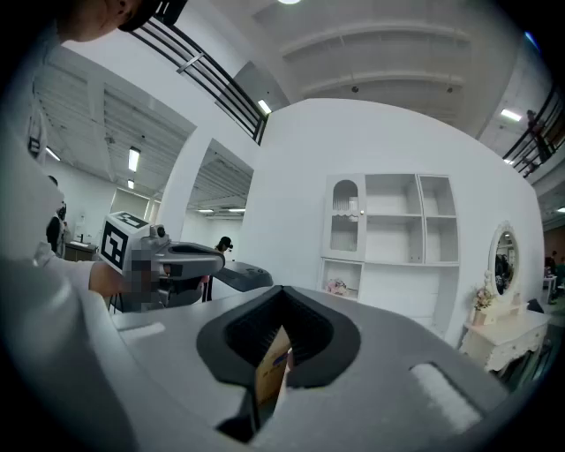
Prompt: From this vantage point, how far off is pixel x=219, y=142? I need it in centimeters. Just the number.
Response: 128.9

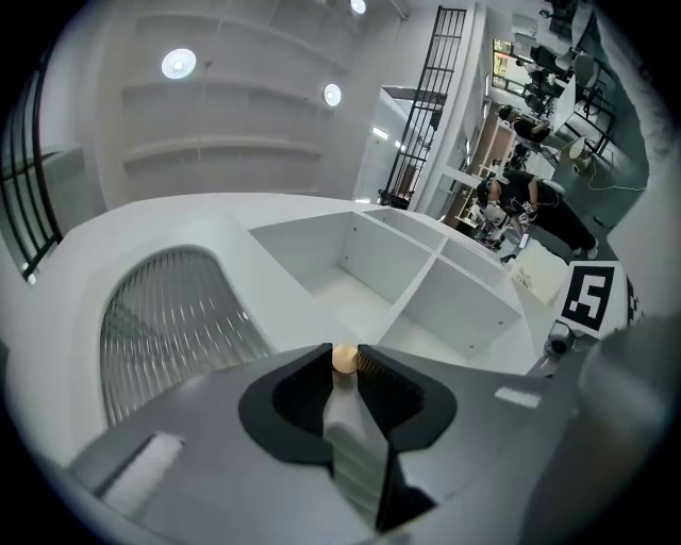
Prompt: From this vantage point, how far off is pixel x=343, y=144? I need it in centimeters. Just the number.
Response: 401.4

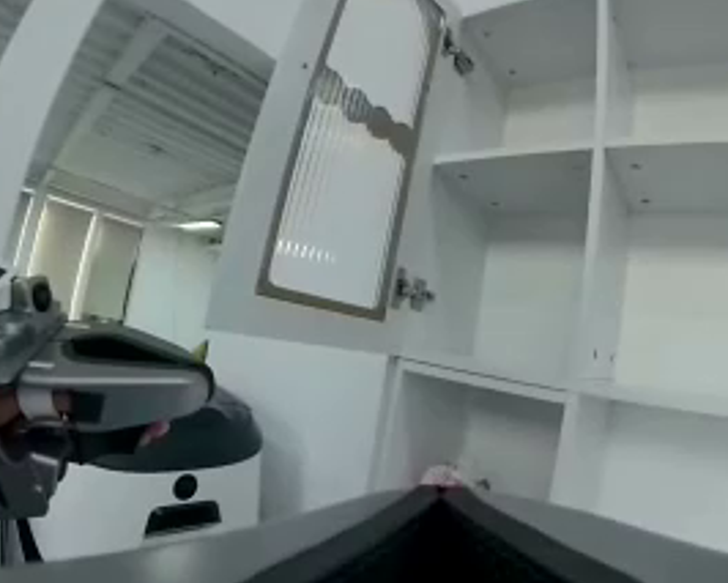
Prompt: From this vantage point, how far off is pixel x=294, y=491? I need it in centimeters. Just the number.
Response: 107.1

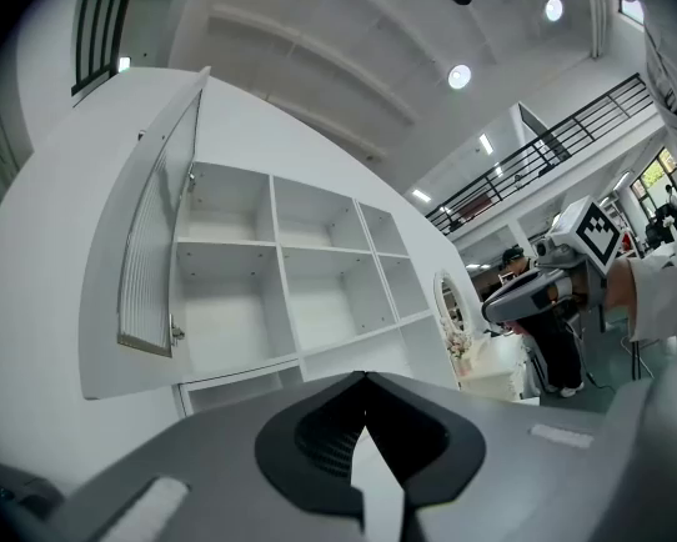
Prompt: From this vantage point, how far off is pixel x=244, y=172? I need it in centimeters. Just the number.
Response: 61.3

